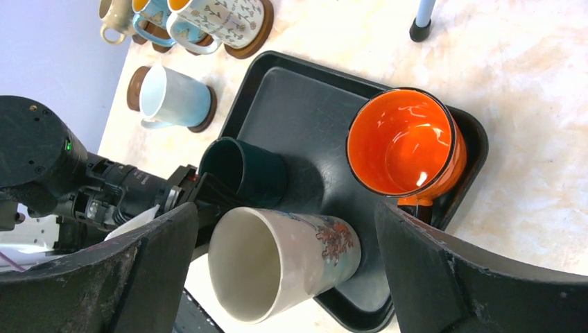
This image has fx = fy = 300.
Query: Suppose the robot spins its wrist half a turn around the camera's viewing axis. Would the white cup @ x=284, y=254 then appear left or right of the orange cup @ x=405, y=138?
Result: right
Query: Splitting the image with a vertical line between the orange cup @ x=405, y=138 and the dark green mug, is the dark green mug in the left or right part?
Result: left
Query: If the white cup @ x=284, y=254 and the dark green mug were towed in a line straight toward the camera, would the white cup @ x=284, y=254 be in front?
Result: yes
